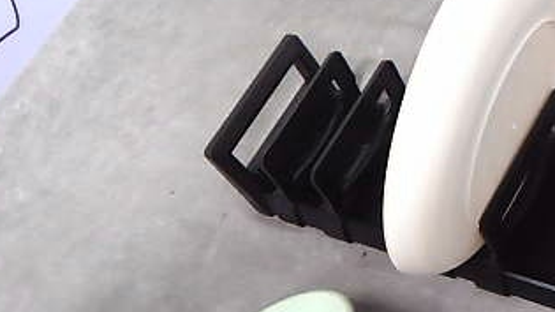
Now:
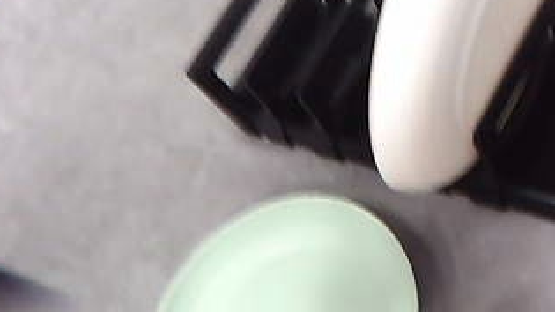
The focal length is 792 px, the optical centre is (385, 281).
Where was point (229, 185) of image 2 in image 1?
[240, 261]
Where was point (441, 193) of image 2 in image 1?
[447, 275]
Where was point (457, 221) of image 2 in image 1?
[461, 304]
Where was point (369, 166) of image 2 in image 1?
[377, 247]
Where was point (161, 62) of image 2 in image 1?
[179, 139]
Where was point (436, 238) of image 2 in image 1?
out of view
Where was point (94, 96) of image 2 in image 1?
[111, 170]
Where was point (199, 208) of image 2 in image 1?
[209, 283]
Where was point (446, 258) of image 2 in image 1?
out of view
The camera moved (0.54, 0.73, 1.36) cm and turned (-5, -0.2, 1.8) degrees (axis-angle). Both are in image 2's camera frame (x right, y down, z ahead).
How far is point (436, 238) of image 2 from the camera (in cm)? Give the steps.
In image 1: out of view, so can't triangulate
Estimated depth: about 51.0 cm
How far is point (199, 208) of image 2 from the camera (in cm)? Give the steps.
In image 1: (209, 283)
Lens distortion: small
Without the rotation = (209, 283) rotated by (5, 0.2, -1.8) degrees = (210, 219)
Shift in x = 210 - 199 = 11 px
Pixels from centre = 210 - 385 = -175 px
Depth = (focal length * move right - pixels from centre * move ahead) / shift = (792 * 0.54 - (-175) * 1.36) / 11 = (427.68 - (-238)) / 11 = 665.68 / 11 = 60.5 cm
